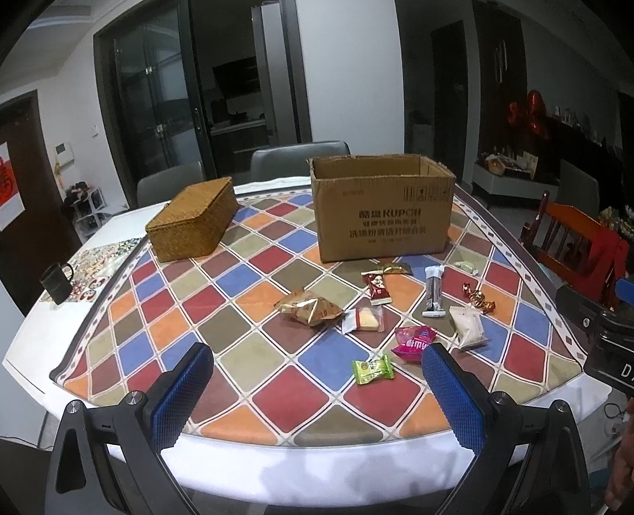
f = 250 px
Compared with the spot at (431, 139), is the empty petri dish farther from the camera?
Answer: not in view
Please estimate how far the white packet seen at (467, 326) lies from the spot at (253, 403). Round it.
Answer: around 27 cm
Say whether the pink packet is located less than 20 cm from the camera that shot this.
Answer: no
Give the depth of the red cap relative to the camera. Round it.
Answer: not in frame
